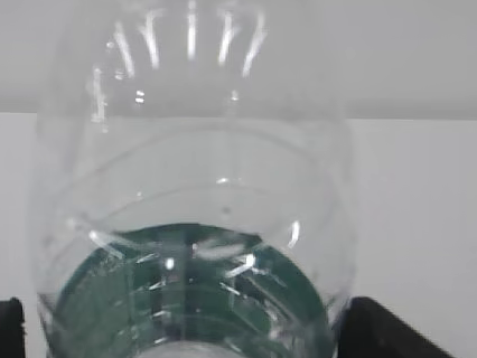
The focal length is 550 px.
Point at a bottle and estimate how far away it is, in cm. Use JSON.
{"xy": [151, 139], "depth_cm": 33.3}
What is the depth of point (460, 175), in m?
0.297
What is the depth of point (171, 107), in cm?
37.7
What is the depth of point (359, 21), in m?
0.336
